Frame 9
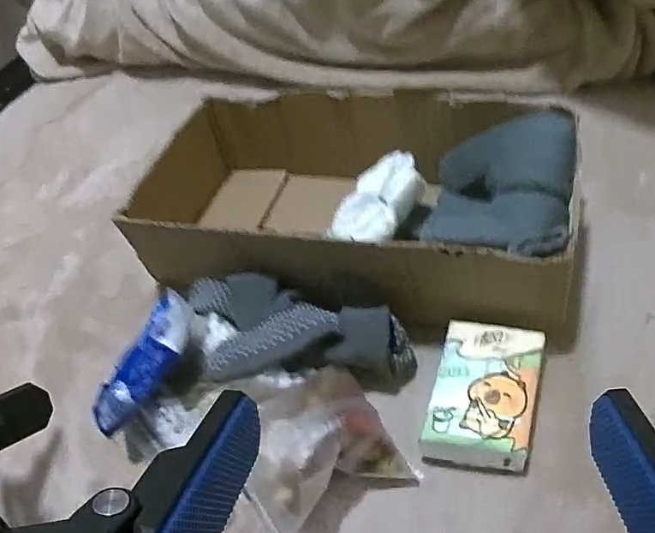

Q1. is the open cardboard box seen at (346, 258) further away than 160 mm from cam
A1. Yes

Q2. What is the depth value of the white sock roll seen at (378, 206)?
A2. 291 mm or so.

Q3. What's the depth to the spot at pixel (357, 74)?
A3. It's roughly 462 mm from the lens.

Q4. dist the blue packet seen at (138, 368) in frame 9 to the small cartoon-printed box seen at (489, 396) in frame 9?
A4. Straight line: 163 mm.

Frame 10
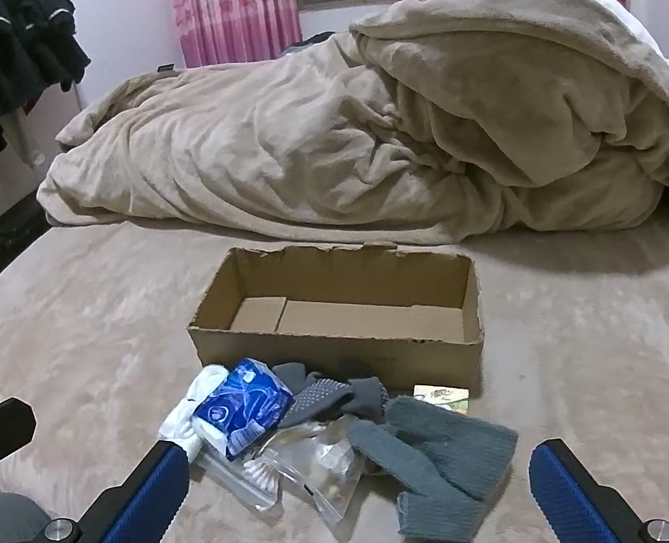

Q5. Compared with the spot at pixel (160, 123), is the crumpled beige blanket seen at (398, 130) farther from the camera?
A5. No

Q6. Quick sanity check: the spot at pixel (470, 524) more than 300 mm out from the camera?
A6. No

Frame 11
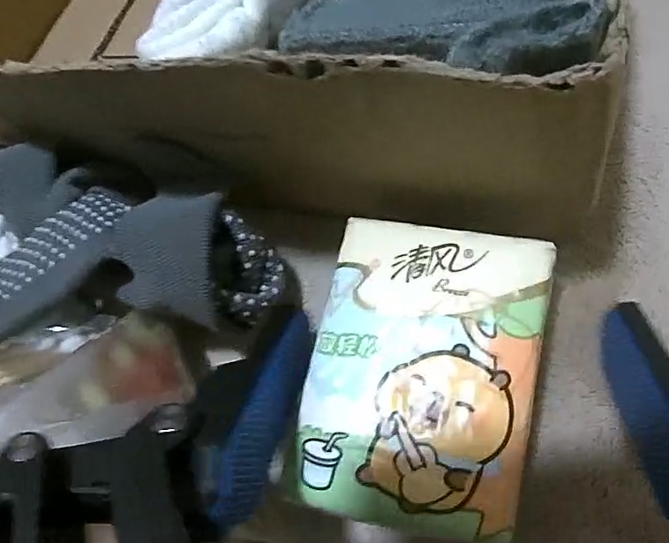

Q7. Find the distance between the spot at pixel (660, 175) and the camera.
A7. The depth is 121 mm.

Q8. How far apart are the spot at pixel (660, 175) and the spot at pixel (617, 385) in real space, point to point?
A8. About 61 mm, straight-line.

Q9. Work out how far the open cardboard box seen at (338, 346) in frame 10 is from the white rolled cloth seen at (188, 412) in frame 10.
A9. I'd say 136 mm.

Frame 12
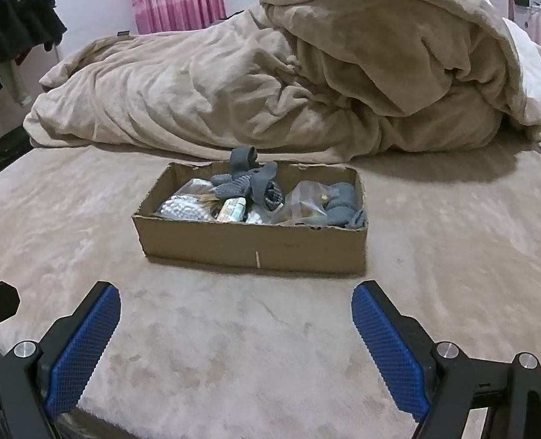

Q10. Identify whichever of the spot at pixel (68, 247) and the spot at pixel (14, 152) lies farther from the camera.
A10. the spot at pixel (14, 152)

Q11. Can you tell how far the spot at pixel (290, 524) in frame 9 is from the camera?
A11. Maybe 200 mm.

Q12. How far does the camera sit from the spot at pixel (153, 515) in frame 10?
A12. Somewhere near 82 mm.

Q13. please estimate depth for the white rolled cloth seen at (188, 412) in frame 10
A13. I'd say 310 mm.

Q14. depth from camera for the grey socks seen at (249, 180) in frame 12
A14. It's 375 mm away.

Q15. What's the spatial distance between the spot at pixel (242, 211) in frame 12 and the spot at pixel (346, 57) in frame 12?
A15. Roughly 271 mm.

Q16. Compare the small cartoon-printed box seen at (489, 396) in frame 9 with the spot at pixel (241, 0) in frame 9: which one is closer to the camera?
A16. Looks like the small cartoon-printed box seen at (489, 396) in frame 9.

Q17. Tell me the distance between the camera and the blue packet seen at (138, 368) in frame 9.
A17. Its depth is about 242 mm.

